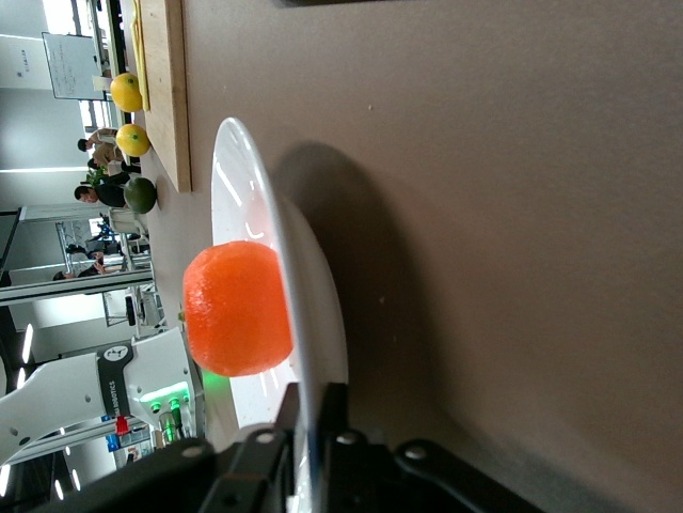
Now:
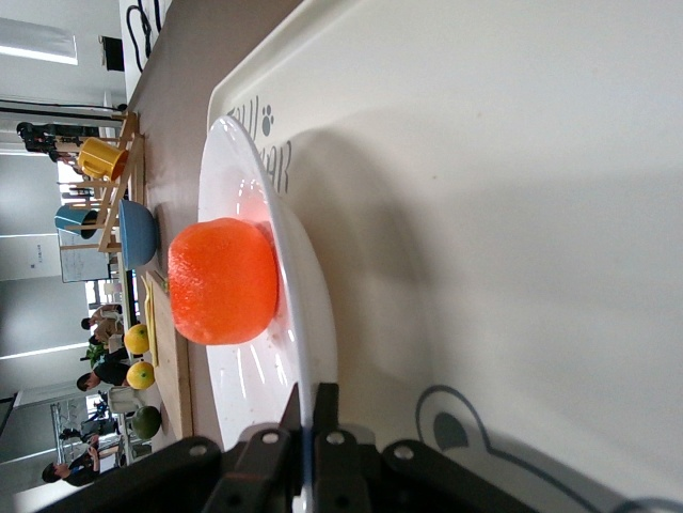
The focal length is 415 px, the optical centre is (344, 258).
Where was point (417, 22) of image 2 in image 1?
out of view
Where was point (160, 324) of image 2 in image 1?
[154, 40]
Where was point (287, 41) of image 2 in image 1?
out of view
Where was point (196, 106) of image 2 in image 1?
out of view
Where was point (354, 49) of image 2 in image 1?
out of view
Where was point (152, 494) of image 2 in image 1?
on the gripper
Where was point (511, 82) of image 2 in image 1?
out of view
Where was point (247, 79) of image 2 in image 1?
out of view
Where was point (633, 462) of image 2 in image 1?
out of view
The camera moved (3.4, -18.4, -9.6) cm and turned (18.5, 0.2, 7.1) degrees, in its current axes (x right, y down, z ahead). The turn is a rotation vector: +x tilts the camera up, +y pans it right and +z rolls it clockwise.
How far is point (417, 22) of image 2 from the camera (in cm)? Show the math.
In image 1: out of view, so can't triangulate
Depth ≈ 13.7 cm
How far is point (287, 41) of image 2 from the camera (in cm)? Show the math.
In image 1: out of view, so can't triangulate
Depth ≈ 22.1 cm
